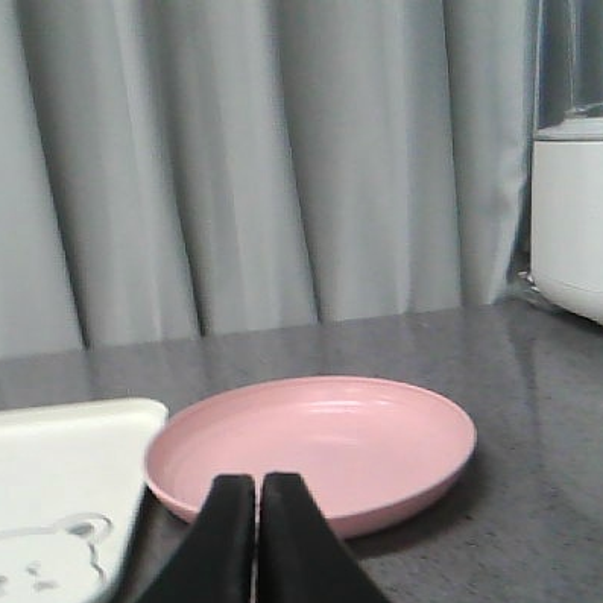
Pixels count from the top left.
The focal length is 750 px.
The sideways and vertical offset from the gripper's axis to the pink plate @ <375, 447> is 76 millimeters to the right and 164 millimeters down.
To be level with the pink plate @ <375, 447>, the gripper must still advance 320 millimeters.
